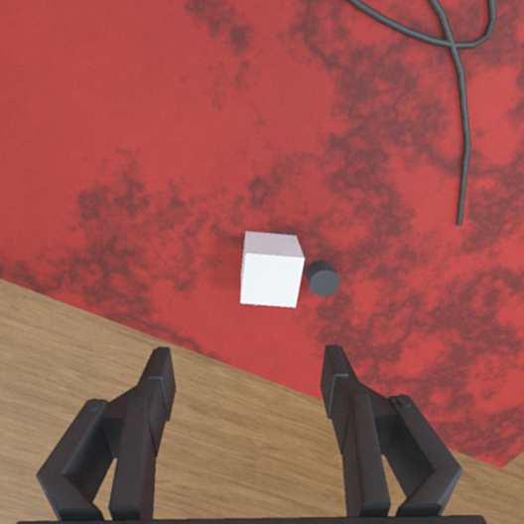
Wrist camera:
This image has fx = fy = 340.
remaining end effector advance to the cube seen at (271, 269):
15.5 cm.
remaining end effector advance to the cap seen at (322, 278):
18.3 cm.
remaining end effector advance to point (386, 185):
21.1 cm.
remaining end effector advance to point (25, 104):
21.4 cm.
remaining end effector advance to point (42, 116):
21.4 cm.
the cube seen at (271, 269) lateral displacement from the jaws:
Right: 2.3 cm.
